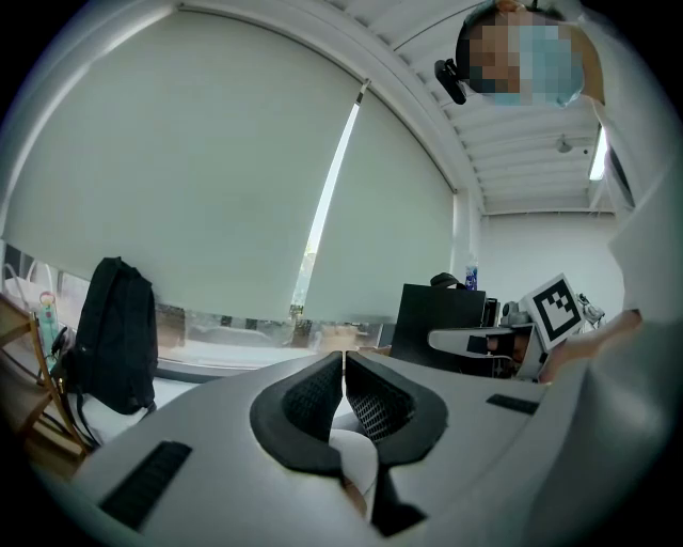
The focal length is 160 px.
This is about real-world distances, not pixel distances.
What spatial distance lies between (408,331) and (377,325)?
62.2 cm

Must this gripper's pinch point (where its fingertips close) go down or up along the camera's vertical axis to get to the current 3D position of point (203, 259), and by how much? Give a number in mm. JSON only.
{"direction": "up", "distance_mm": 98}

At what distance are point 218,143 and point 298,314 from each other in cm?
79.8

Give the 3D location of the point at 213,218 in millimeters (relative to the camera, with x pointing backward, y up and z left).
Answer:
(-478, 194, 467)

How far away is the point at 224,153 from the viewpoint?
0.457m

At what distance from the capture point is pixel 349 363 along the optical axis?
9.6 cm

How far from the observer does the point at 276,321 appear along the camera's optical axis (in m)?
0.672

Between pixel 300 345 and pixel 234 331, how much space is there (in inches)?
19.63

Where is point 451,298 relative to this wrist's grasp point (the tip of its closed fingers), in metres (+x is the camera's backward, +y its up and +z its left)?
(-0.430, -0.050, -0.412)

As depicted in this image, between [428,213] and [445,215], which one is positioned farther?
[445,215]

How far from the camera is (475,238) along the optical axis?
1.935 m

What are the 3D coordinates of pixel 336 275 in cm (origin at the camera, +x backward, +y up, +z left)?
(-79.0, -1.8, 2.7)

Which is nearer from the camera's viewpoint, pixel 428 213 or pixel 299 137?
pixel 299 137

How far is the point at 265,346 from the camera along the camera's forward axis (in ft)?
3.257

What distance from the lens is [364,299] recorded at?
0.907m

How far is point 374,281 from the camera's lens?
946mm

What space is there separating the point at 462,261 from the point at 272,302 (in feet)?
6.728

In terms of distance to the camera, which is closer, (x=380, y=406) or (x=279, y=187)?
(x=380, y=406)

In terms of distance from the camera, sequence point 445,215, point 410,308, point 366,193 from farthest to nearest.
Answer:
point 445,215 > point 366,193 > point 410,308

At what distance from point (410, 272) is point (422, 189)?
2.613 ft

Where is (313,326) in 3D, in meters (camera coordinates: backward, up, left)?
(-1.233, -0.440, 0.231)

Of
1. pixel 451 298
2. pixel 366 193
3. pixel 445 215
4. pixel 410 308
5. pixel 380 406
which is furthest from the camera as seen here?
pixel 445 215

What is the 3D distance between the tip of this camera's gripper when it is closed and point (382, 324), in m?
0.992

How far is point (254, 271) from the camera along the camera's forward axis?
59.3cm

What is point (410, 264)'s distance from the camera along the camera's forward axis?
3.868 ft

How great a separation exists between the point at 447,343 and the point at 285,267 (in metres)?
0.635

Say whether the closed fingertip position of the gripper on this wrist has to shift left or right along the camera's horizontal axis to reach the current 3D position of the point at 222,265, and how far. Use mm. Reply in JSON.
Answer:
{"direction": "left", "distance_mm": 454}
